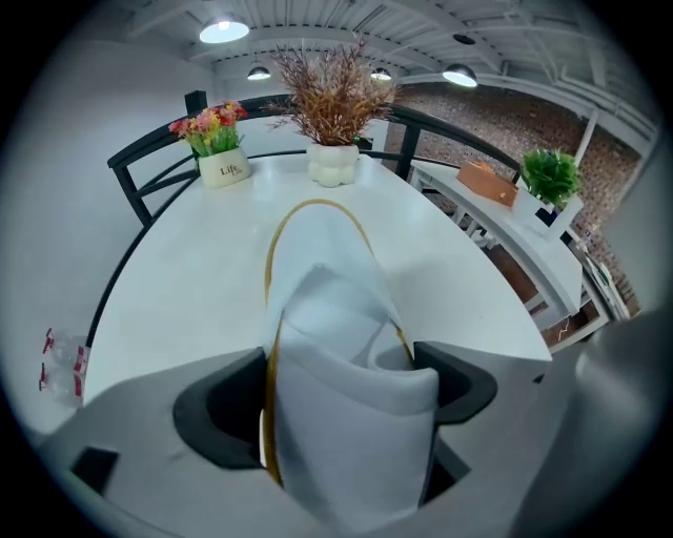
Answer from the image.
[request] How much distance separates the camera from the small flower pot at (218, 146) (cm)? Round it. Format: JSON
[reply] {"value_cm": 27}
[request] camera to point (230, 150) distance pls
Report lengths in cm. Round it. Format: JSON
[reply] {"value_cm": 29}
[request] Point (253, 278) is how far from the camera (cm)? Round it. Format: JSON
[reply] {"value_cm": 16}
[request] Point (416, 267) and point (387, 195): which one is nearer to the camera? Format: JSON
[reply] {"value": "point (416, 267)"}
[request] What's the camera depth reading for point (482, 316) (cm)? Round it. Format: JSON
[reply] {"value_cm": 15}
